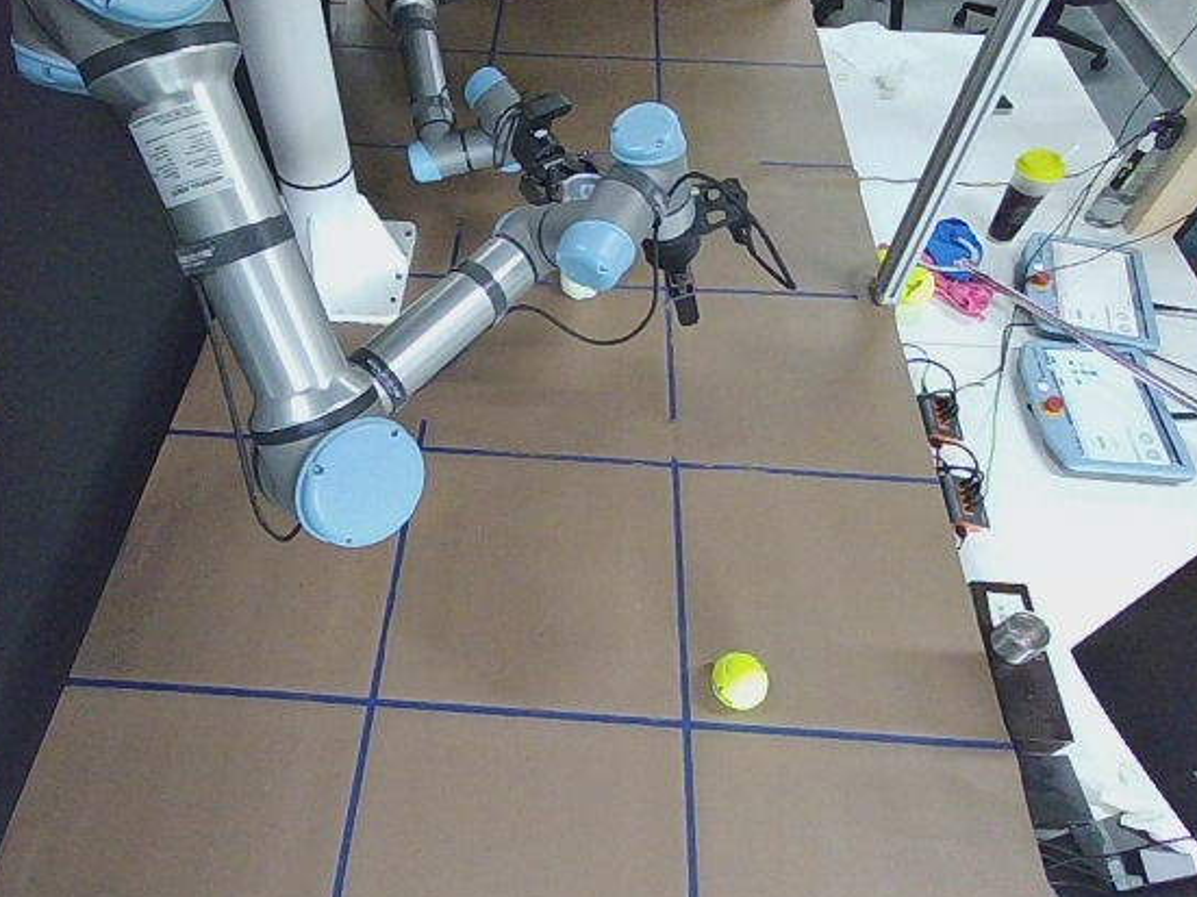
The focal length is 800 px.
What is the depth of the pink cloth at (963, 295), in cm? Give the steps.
Edge pixels: (934, 285), (992, 305)
Physical size ≈ 11.7 cm
Size in the image = √((992 - 934)² + (305 - 285)²) = 61 px
Depth = focal length × physical size / size in the image = 800 × 11.7 / 61 = 153.4 cm
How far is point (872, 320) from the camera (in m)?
1.412
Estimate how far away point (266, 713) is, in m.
1.010
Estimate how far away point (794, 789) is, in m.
0.959
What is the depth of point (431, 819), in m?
0.940
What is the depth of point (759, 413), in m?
1.296
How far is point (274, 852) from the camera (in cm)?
92.0
